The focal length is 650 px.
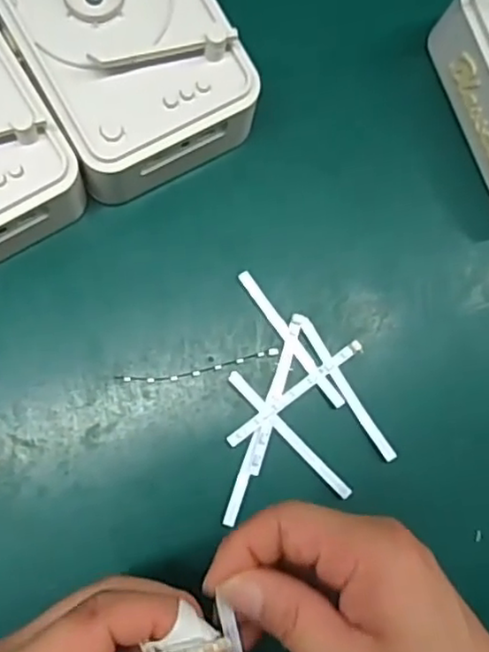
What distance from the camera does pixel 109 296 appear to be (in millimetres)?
346

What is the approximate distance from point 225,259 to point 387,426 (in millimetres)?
126

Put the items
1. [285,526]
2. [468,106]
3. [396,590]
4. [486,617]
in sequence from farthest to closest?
1. [468,106]
2. [486,617]
3. [285,526]
4. [396,590]

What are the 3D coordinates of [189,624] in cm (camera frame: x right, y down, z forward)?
(-1.9, 10.6, 21.9)

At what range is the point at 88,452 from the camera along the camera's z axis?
1.079ft

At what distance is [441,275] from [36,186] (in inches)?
8.69

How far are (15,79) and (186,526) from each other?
0.772 feet

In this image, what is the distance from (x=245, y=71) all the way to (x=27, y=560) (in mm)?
269

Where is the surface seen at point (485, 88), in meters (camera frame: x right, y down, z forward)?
(0.126, -0.123, 0.362)

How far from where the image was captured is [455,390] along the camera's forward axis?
1.207ft

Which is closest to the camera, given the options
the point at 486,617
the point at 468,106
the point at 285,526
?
the point at 285,526

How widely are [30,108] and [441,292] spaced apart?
0.770 feet

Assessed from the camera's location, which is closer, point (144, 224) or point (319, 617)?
point (319, 617)

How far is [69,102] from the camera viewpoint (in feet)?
1.045

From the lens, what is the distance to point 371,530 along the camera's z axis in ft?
0.755

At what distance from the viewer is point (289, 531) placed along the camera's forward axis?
241 millimetres

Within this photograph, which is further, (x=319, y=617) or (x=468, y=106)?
(x=468, y=106)

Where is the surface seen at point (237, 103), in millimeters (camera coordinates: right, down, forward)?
(-4, -107, 332)

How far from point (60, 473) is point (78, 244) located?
0.398 ft

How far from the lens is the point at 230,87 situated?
330 millimetres

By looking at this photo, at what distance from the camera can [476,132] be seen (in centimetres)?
37.8

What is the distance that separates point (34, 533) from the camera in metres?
0.321

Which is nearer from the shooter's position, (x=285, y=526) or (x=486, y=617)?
(x=285, y=526)
